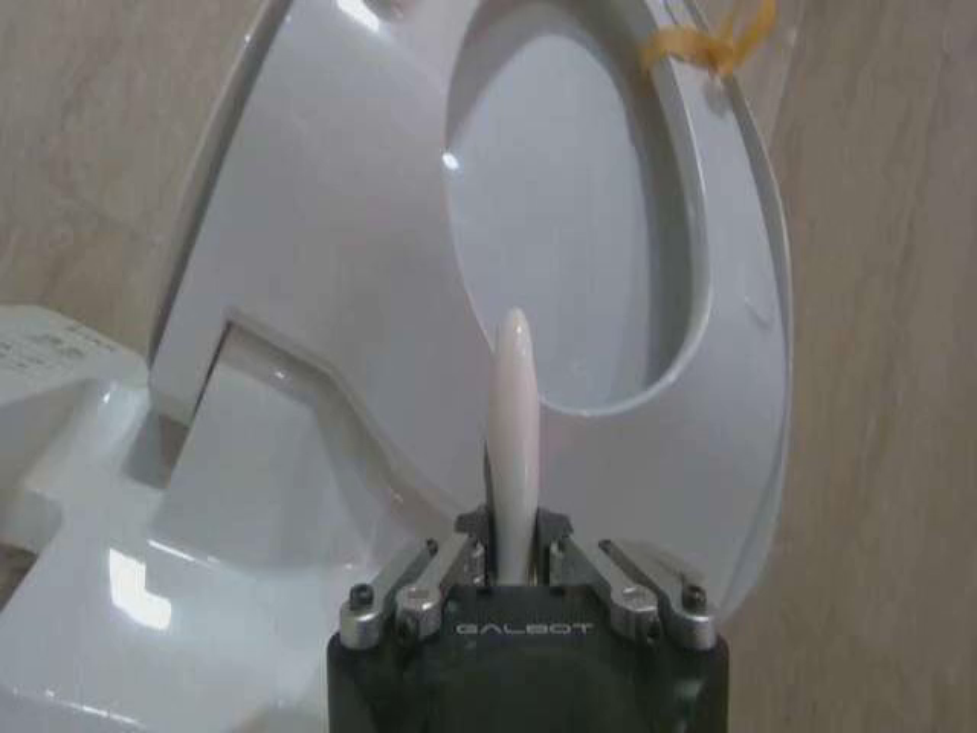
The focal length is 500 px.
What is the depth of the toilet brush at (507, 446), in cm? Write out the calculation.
Physical size ≈ 2.0 cm
Edge pixels: (486, 446), (539, 446)
Size in pixels = 539 - 486 = 53 px
Depth = focal length × physical size / size in pixels = 500 × 2.0 / 53 = 18.9 cm
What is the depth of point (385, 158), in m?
0.278
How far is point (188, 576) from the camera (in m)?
0.242
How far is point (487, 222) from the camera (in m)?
0.375
